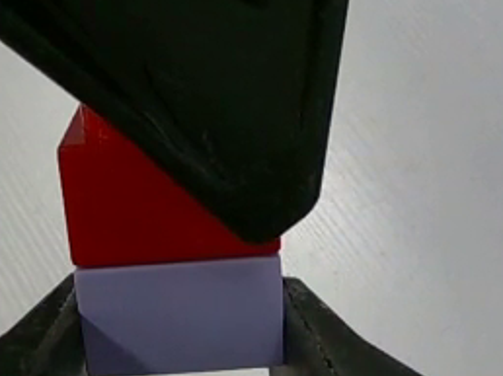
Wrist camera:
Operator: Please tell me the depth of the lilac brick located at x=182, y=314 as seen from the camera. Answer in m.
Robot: 0.117 metres
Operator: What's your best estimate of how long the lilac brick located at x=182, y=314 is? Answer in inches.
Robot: 1.2 inches
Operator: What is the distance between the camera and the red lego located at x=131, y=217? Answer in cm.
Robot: 11.2 centimetres
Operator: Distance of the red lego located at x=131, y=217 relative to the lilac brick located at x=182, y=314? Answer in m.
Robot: 0.018 metres
